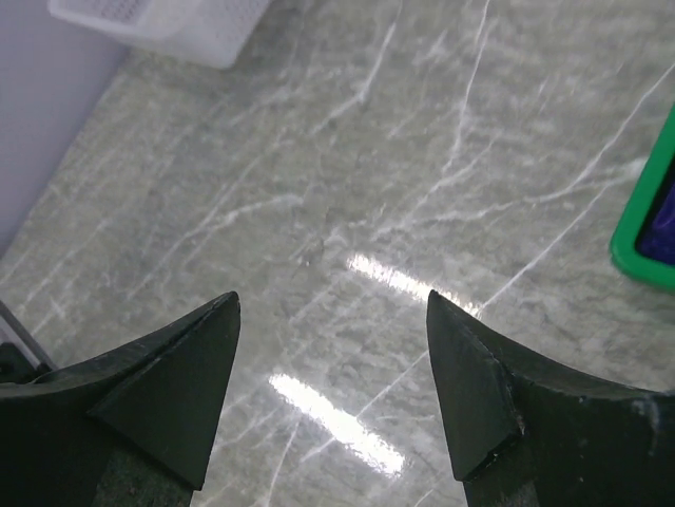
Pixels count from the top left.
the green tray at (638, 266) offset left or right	right: 174 millimeters
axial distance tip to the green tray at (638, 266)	65 millimeters
